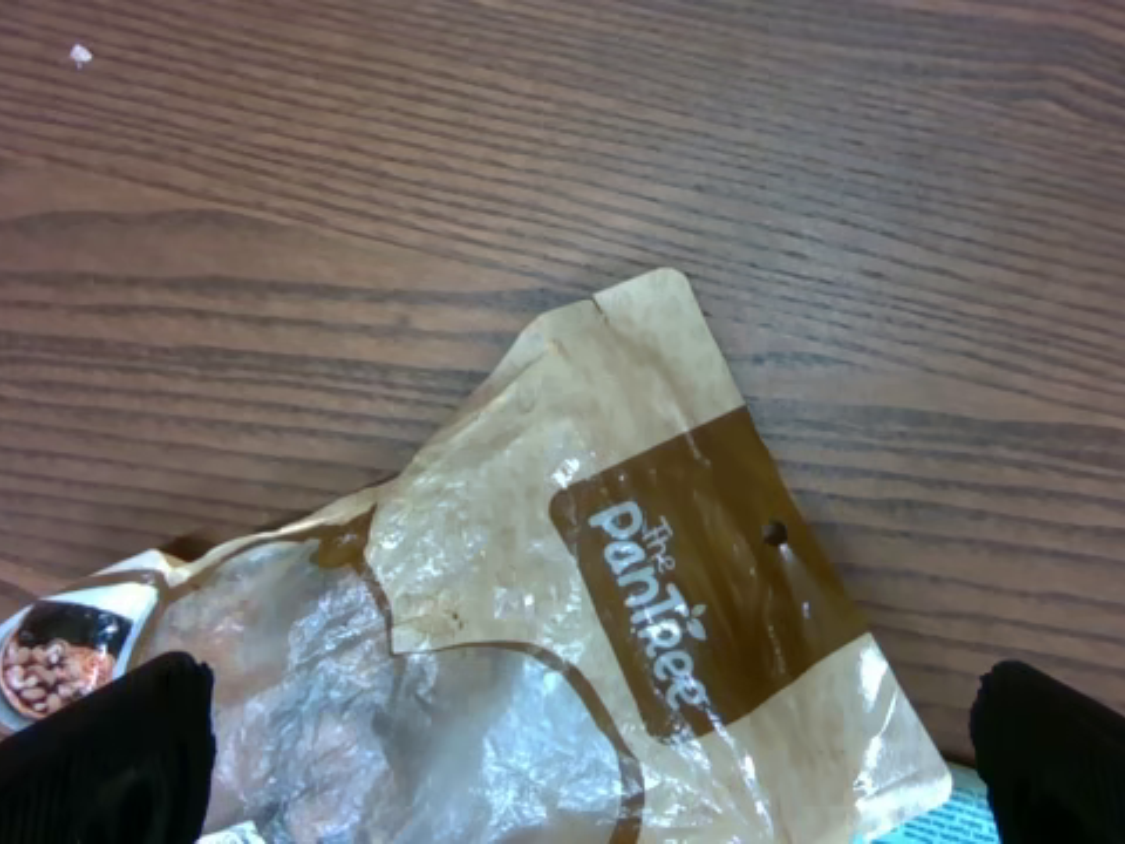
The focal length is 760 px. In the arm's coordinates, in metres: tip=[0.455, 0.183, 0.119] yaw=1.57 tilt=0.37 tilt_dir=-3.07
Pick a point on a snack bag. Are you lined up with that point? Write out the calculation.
Snack bag: at (537, 652)
Going straight down, the gripper lands at: (624, 536)
Error right in the picture ≈ -0.022 m
Error up in the picture ≈ -0.031 m
Picture right, in the arm's axes = (cos(yaw), sin(yaw)) = (cos(1.57), sin(1.57)) = (0.001, 1.000)
Picture up, in the arm's axes = (-sin(yaw), cos(yaw)) = (-1.000, 0.001)
Move = error right · picture right + error up · picture up = -0.022 · (0.001, 1.000) + (-0.031) · (-1.000, 0.001) = (0.031, -0.022) m
Target = tip + move = (0.455, 0.183) + (0.031, -0.022) = (0.486, 0.161) m
Length of the move = √(0.031² + (-0.022)²) = 0.038 m
Lined up (within 0.02 m)? 0.038 ≥ 0.02, so no
